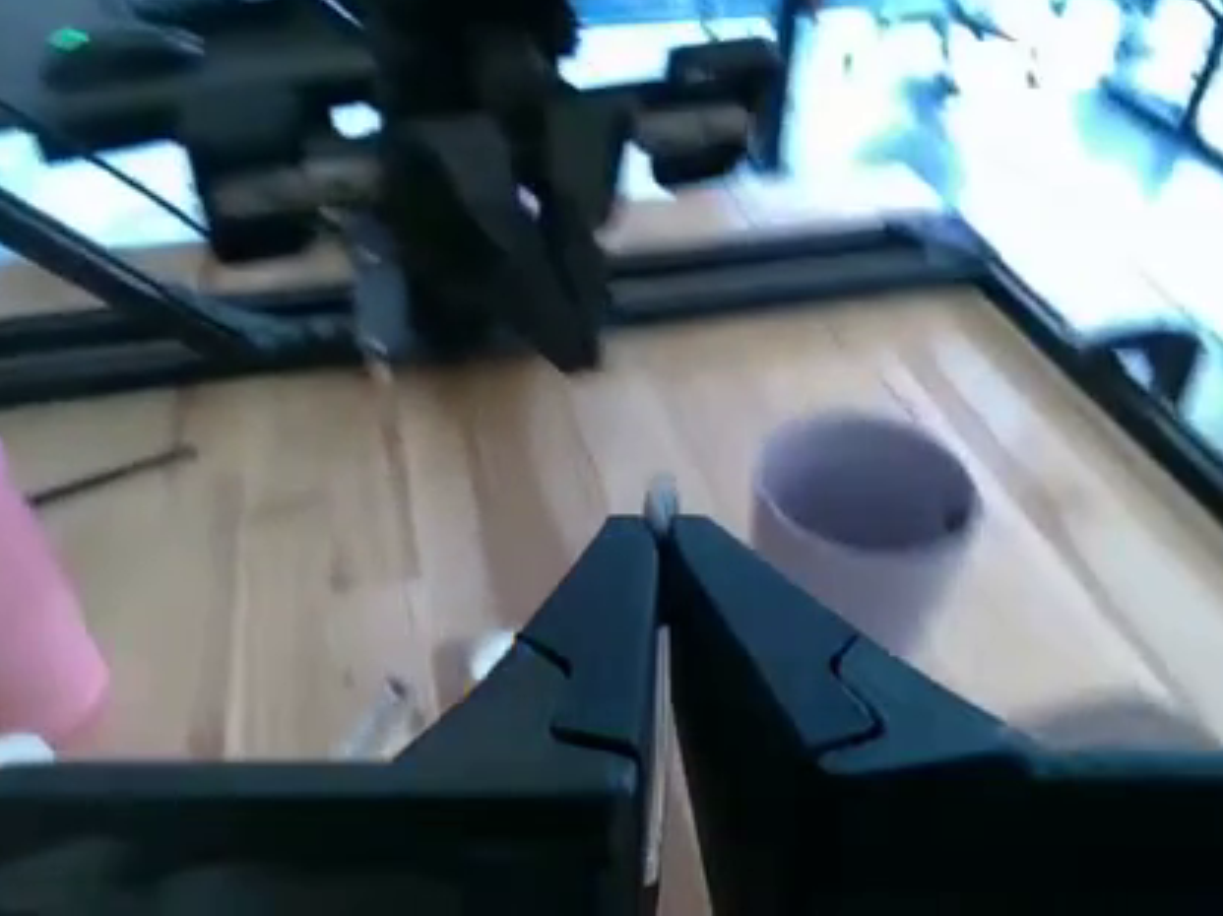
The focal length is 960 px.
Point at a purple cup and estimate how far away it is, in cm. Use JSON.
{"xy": [864, 489], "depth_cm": 37.0}
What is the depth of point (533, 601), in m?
0.452
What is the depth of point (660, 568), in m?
0.090
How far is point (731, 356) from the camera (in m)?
0.608
